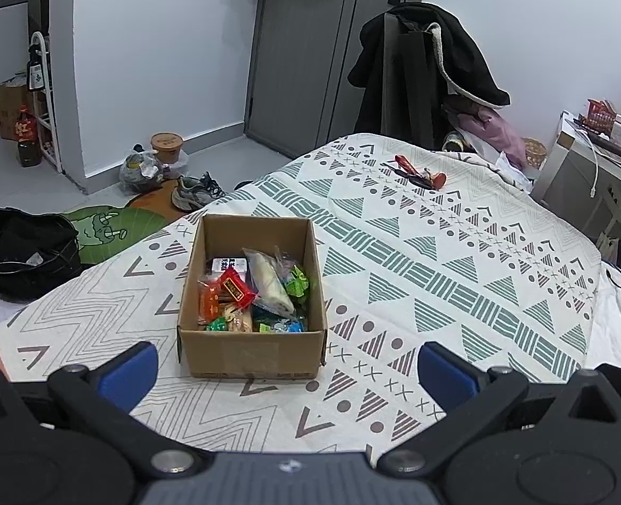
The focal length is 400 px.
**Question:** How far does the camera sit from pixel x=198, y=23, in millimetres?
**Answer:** approximately 1451 mm

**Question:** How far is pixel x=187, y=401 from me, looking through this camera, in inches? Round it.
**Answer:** approximately 16 in

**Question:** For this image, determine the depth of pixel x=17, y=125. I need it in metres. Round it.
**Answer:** approximately 1.38 m

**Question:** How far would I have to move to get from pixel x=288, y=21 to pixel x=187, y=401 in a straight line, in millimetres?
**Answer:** approximately 1729 mm

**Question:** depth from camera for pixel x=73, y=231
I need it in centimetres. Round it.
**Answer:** approximately 109 cm

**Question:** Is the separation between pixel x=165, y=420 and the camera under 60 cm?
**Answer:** yep

